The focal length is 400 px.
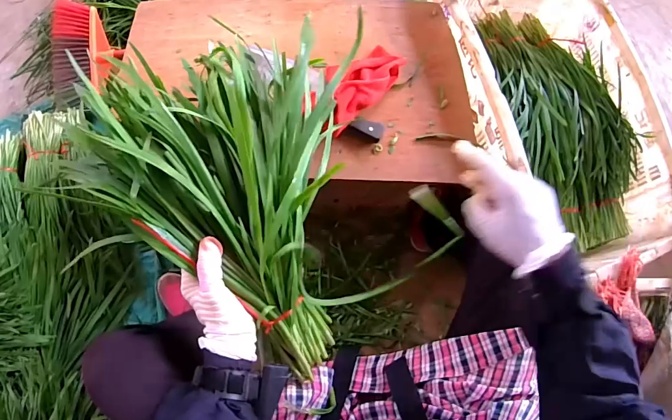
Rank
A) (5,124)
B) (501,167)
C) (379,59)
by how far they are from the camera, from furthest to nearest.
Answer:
(5,124)
(379,59)
(501,167)

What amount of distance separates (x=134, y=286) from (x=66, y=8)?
72.1cm

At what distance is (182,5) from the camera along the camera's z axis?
0.637 m

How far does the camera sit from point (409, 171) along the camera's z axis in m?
0.613

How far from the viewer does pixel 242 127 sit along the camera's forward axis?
380 millimetres

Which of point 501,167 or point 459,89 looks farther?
point 459,89

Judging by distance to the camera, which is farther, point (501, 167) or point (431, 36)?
point (431, 36)

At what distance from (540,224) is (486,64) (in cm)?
36.1

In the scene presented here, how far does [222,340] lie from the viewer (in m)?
0.381

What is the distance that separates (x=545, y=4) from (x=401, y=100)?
0.632 m

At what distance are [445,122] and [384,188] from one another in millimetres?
278

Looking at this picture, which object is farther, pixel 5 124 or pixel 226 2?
pixel 5 124

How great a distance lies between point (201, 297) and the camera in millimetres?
385

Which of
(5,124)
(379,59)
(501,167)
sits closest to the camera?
(501,167)

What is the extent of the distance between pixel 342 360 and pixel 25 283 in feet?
2.147

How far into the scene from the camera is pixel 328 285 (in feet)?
2.734

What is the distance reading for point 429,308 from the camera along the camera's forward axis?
0.838 meters

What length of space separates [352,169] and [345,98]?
0.106 meters

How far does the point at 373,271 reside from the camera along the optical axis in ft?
2.802

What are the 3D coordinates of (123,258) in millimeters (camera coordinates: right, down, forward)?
(-461, 114, 787)

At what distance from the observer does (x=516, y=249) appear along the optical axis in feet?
1.125

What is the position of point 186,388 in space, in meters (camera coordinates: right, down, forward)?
(-0.147, 0.188, 0.365)

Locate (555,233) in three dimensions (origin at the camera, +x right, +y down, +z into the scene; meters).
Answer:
(0.206, 0.024, 0.332)
